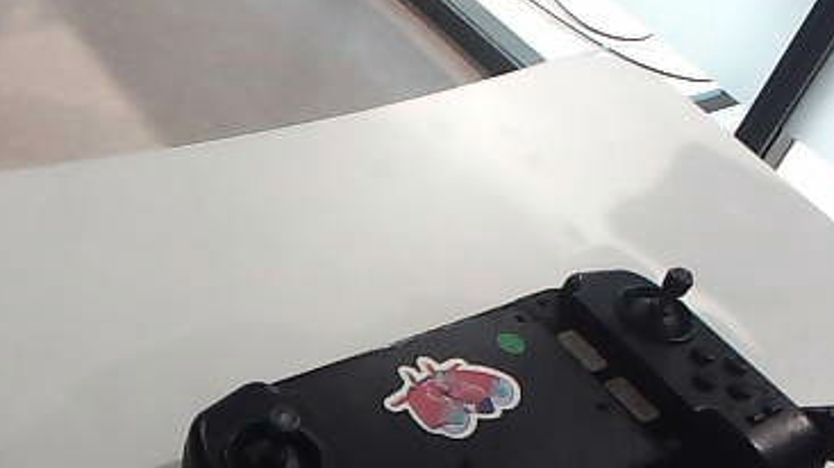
Prompt: Does a 0.7 inches opening suffice to grasp the pinkish sticker across its width? Answer in JSON.
Response: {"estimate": false}

Prompt: At what distance from the camera does the pinkish sticker appear? [inches] Roughly is fine. Answer in JSON.
Response: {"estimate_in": 14}

